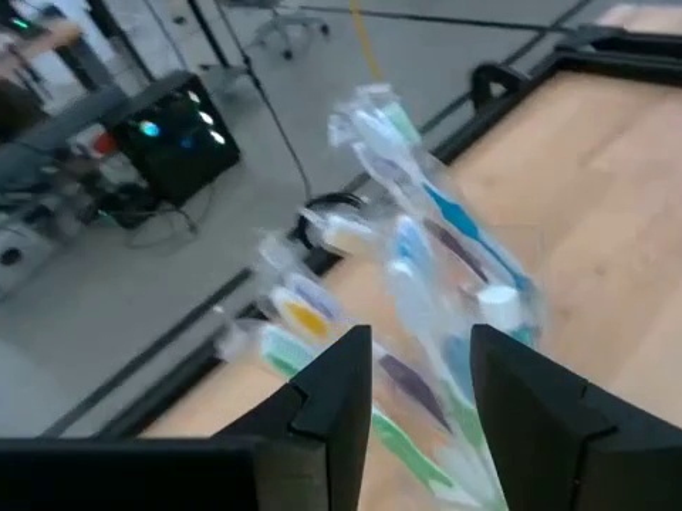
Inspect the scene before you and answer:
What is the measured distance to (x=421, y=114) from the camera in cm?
221.9

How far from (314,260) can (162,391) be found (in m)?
0.170

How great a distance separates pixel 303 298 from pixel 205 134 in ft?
7.739

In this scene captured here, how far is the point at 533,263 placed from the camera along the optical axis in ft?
1.211

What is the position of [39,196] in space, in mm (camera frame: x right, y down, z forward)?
(-1512, -296, 2421)

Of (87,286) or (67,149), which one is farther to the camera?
(67,149)

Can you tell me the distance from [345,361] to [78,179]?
284.6 cm

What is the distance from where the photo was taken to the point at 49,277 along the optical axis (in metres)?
2.335

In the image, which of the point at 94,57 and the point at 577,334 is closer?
the point at 577,334

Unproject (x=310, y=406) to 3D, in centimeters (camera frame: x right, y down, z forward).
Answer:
(-0.4, 2.2, 6.7)

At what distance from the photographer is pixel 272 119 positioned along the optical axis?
2.730m

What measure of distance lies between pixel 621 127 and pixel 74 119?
239.8cm

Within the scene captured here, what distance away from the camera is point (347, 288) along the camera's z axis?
419mm

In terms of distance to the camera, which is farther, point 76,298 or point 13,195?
point 13,195

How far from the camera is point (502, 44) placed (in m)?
2.449

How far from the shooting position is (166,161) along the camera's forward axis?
230.8 cm

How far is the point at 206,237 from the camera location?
2.106 m

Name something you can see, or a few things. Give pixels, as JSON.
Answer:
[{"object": "wrapped brushes", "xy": [414, 270]}]
